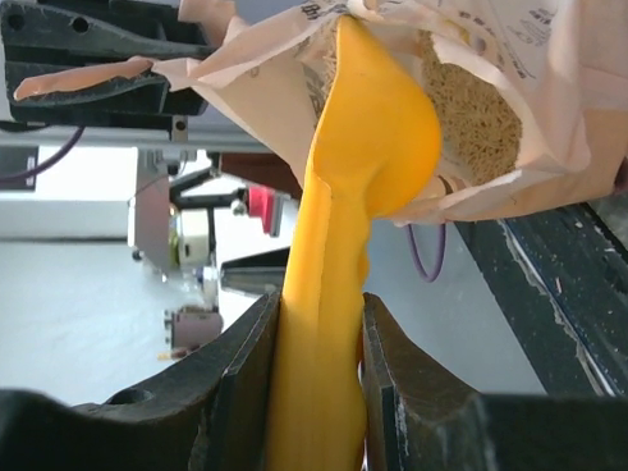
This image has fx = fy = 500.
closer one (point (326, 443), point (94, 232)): point (326, 443)
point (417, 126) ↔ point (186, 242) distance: 3137 millimeters
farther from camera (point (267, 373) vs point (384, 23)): point (384, 23)
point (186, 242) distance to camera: 3203 millimeters
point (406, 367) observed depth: 86 millimeters
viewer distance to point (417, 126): 181 millimeters
